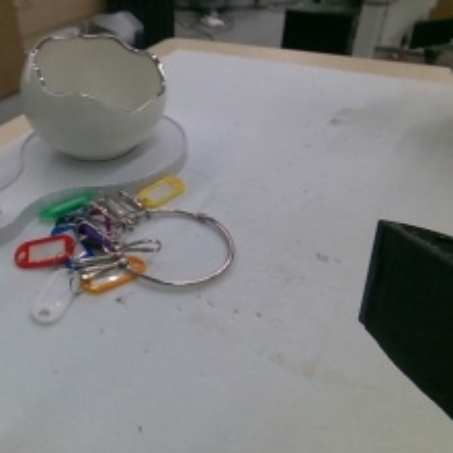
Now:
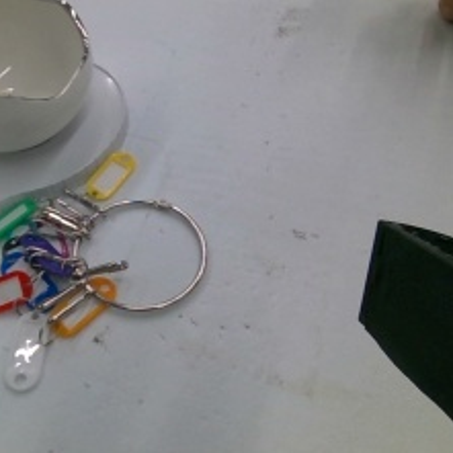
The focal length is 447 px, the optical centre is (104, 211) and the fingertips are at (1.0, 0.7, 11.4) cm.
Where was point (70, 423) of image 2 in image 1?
[79, 354]
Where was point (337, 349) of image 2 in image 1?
[342, 346]
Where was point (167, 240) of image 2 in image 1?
[199, 242]
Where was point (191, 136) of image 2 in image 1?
[238, 177]
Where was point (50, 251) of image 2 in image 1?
[96, 228]
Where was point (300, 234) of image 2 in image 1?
[323, 257]
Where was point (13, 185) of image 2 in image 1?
[78, 181]
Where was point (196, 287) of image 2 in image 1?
[218, 277]
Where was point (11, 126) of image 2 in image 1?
[89, 130]
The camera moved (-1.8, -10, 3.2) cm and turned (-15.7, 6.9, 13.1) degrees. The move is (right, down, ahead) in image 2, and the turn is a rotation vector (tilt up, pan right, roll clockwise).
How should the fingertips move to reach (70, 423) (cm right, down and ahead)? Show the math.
Match in image 1: (79, 354)
Lens distortion: small
Corrected for the turn = (79, 354) rotated by (15.7, -6.9, -13.1) degrees = (45, 236)
Parallax in y = 236 - 423 = -187 px
Pixels from centre = 236 - 211 = 25 px
Depth = (focal length * move down - pixels from centre * move ahead) / parallax = (447 * (-10) - 25 * 3.2) / (-187) = (-4470 - 80) / (-187) = -4550 / (-187) = 24.3 cm
Right of the camera = (x - centre x) * depth / focal length = (70 - 104) * 24.3 / 447 = -1.8 cm
Down from the camera = (y - centre y) * depth / focal length = (423 - 211) * 24.3 / 447 = 11.5 cm
From the fingertips = (right, down, depth) - fingertips = (-1.8, 11.5, 24.3) - (1.0, 0.7, 11.4) = (-2.8, 10.8, 12.9) cm
Between the fingers? no
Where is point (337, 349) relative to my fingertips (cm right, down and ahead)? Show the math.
Match in image 1: (342, 346)
Lens distortion: small
Corrected for the turn = (342, 346) rotated by (15.7, -6.9, -13.1) degrees = (280, 170)
Parallax in y = 170 - 349 = -179 px
Pixels from centre = 170 - 211 = -41 px
Depth = (focal length * move down - pixels from centre * move ahead) / parallax = (447 * (-10) - (-41) * 3.2) / (-179) = (-4470 - (-131.2)) / (-179) = -4338.8 / (-179) = 24.2 cm
Right of the camera ≈ 12.7 cm
Down from the camera ≈ 7.6 cm
From the fingertips = (right, down, depth) - fingertips = (12.7, 7.6, 24.2) - (1.0, 0.7, 11.4) = (11.7, 6.9, 12.8) cm
Between the fingers? no
